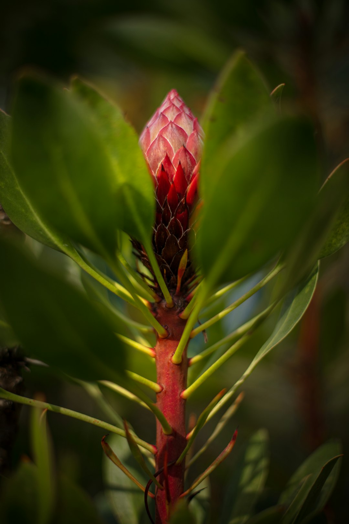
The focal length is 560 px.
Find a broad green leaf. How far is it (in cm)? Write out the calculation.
Pixel: (63, 165)
Opposite edges: (26, 77), (102, 253)
Size in pixels = √((102 − 26)² + (253 − 77)²) = 192 px
Real size ≈ 7.3 cm
Distance from the camera = focal length × real size / size in pixels = 560 × 7.3 / 192 = 21.3 cm
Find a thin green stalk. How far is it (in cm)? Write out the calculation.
Pixel: (237, 301)
Opposite edges: (190, 337), (282, 267)
Size in pixels = √((282 − 190)² + (337 − 267)²) = 116 px
Real size ≈ 5.8 cm
Distance from the camera = focal length × real size / size in pixels = 560 × 5.8 / 116 = 28.0 cm
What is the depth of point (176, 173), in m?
0.27
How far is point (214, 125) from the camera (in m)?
0.24
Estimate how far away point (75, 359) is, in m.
0.23
